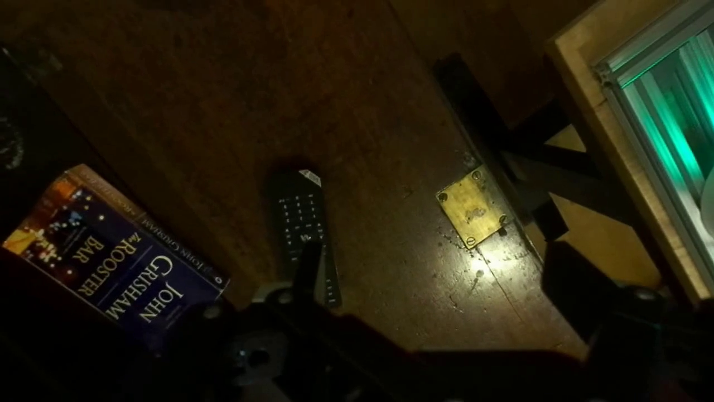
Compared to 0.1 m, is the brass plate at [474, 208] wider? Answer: no
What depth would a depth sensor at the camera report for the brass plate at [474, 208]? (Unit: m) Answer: 0.473
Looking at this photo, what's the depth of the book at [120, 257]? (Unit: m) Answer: 0.417
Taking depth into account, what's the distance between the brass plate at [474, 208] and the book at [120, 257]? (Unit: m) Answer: 0.384
